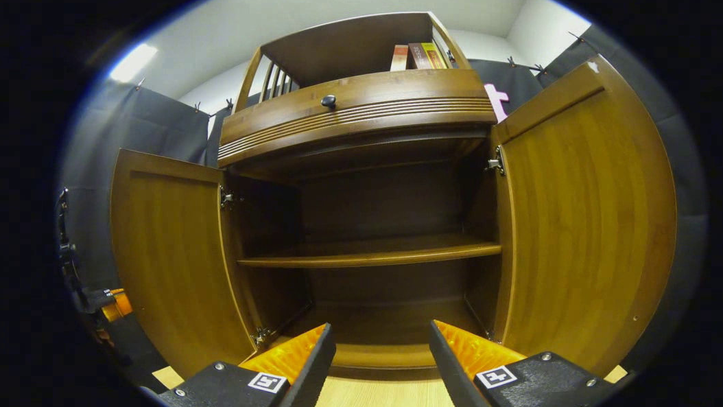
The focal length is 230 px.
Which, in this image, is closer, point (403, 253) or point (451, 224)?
point (403, 253)

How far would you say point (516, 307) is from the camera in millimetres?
249

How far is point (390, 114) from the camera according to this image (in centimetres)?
34.7

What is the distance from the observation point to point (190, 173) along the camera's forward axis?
0.34 m

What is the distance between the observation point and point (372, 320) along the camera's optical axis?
620mm

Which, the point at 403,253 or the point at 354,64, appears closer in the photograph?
the point at 403,253

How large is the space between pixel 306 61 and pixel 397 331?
112.0 cm

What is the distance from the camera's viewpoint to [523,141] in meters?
0.23

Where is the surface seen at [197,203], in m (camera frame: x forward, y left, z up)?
(0.359, 0.337, 0.009)

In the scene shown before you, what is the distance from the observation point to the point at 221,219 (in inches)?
16.39

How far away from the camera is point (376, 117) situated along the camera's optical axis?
353 mm

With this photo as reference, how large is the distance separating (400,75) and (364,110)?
117mm

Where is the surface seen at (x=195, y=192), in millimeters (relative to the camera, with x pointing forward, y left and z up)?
(357, 342, 35)

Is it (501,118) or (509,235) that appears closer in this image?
(509,235)

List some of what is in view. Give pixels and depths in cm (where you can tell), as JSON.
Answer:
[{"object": "bare shelf", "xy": [371, 252]}, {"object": "drawer knob", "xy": [328, 100], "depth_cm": 35.5}]

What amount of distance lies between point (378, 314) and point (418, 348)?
0.813 feet

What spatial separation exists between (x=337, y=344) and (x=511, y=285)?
48.0cm

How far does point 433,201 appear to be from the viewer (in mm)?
713
